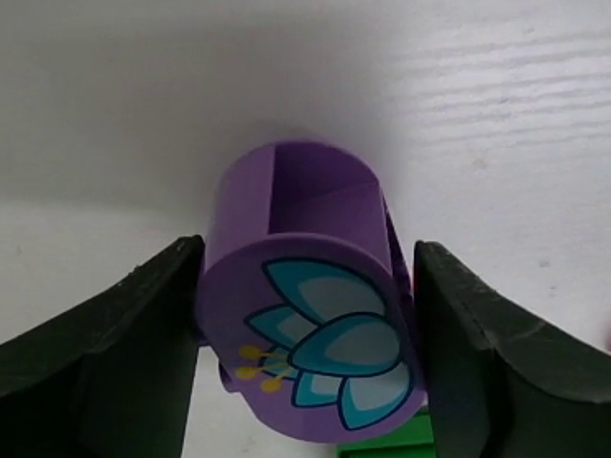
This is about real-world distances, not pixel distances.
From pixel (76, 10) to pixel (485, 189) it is 4 in.
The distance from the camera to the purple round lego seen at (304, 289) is 5 in.
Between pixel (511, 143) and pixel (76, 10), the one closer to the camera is pixel (76, 10).
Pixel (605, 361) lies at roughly 3 in from the camera.
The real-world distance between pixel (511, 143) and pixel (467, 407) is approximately 3 in.
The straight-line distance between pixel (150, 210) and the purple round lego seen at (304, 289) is 2 in.
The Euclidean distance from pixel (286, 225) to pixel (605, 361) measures 3 in.
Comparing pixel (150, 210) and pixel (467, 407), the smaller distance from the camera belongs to pixel (467, 407).
